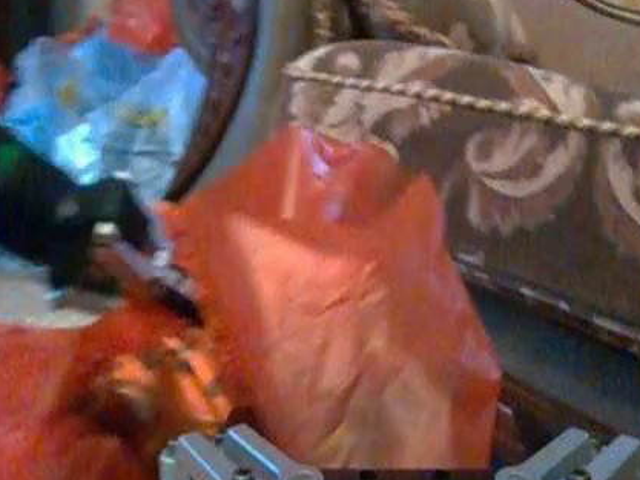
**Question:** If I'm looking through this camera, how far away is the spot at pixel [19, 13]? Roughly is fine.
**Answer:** 72 in

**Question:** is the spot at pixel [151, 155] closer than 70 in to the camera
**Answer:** Yes

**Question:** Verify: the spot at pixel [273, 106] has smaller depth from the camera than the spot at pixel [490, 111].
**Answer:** No

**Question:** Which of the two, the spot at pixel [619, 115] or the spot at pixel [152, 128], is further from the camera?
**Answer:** The spot at pixel [152, 128]

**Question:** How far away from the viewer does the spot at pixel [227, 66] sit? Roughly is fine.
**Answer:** 36 in

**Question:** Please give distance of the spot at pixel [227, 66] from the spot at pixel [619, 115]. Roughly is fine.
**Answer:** 25 in

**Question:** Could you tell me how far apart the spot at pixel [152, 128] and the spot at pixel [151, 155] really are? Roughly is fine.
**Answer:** 2 in

